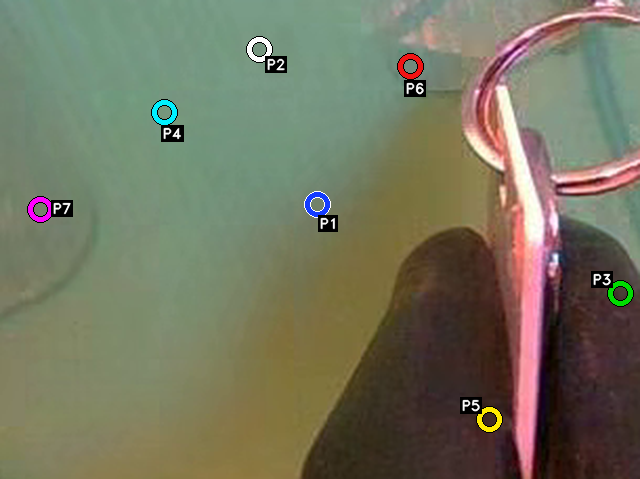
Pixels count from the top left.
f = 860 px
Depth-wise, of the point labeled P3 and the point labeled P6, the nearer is the point labeled P3.
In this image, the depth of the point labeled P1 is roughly 10.3 cm.
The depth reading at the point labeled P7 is 9.0 cm.
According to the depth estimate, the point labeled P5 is 6.7 cm from the camera.
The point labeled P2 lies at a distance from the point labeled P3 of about 4.5 cm.
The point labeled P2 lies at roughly 9.2 cm from the camera.
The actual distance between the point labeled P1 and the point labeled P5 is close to 4.2 cm.
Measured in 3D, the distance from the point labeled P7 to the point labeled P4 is 1.6 cm.
